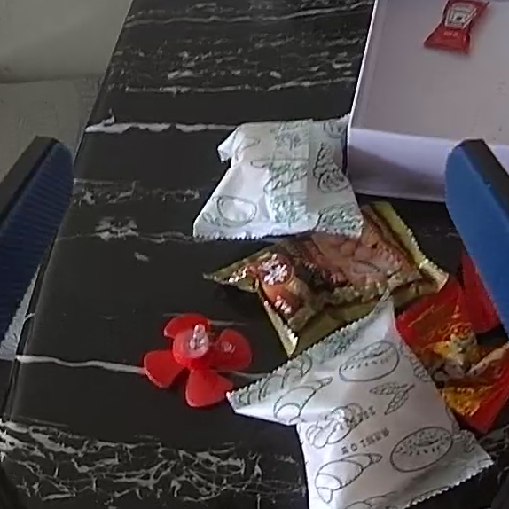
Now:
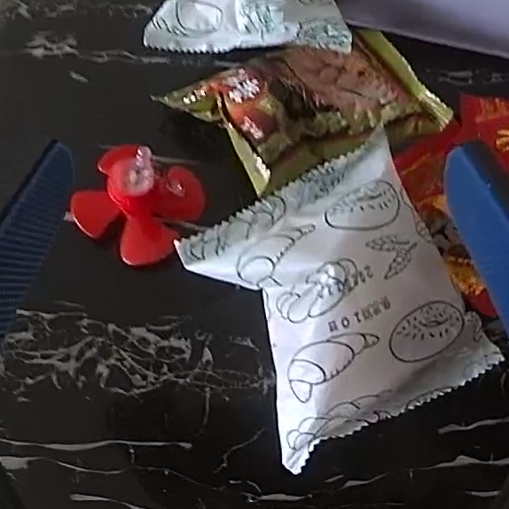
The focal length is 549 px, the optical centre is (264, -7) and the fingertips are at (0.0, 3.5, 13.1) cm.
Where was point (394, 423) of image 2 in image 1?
out of view
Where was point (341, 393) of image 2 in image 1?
[355, 495]
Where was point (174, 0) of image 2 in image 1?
[215, 198]
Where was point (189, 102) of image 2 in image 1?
[234, 280]
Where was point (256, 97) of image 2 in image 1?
[285, 280]
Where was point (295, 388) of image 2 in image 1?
[321, 493]
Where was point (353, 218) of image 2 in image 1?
[359, 372]
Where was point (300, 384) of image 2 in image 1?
[324, 490]
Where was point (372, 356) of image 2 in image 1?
[377, 469]
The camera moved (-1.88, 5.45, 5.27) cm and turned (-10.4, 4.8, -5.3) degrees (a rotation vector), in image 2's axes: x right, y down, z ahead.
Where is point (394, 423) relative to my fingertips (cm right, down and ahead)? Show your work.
Match in image 1: out of view, so can't triangulate
Estimated depth: about 16.3 cm
Right of the camera: about 5.2 cm
Down from the camera: about 17.1 cm
Offset = (right, down, depth) - fingertips = (5.2, 17.1, 16.3) - (0.0, 3.5, 13.1) = (5.2, 13.6, 3.2) cm
Would closing now pinch that exact spot? no
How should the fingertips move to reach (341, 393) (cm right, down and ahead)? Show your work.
Match in image 1: (355, 495)
Lens distortion: significant, but it mostly cancels in the depth
Without the rotation = (355, 495) rotated by (10.4, -4.8, 5.3) degrees = (263, 337)
Parallax in x = 263 - 341 = -78 px
Pixels from centre = 263 - 264 = -1 px
Depth = (focal length * move right - pixels from centre * move ahead) / parallax = (549 * (-1.88) - (-1) * 5.27) / (-78) = (-1032.12 - (-5.27)) / (-78) = -1026.85 / (-78) = 13.2 cm
Right of the camera: about 2.3 cm
Down from the camera: about 12.1 cm
Offset = (right, down, depth) - fingertips = (2.3, 12.1, 13.2) - (0.0, 3.5, 13.1) = (2.3, 8.6, 0.1) cm
Would closing now pinch that exact spot? no
